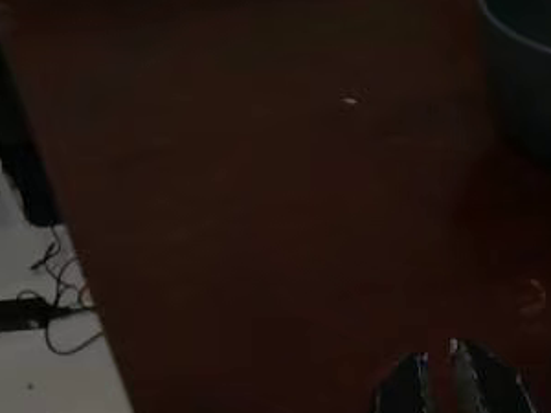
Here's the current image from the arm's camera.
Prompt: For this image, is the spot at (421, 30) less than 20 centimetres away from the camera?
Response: no

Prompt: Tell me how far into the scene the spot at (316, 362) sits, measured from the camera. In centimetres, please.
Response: about 27.0 centimetres

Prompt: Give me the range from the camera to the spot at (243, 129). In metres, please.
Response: about 0.381 metres

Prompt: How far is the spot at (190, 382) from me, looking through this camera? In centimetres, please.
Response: about 26.8 centimetres

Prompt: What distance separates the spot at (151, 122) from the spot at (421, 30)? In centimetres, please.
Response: about 16.8 centimetres

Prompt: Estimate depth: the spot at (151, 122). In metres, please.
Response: about 0.389 metres

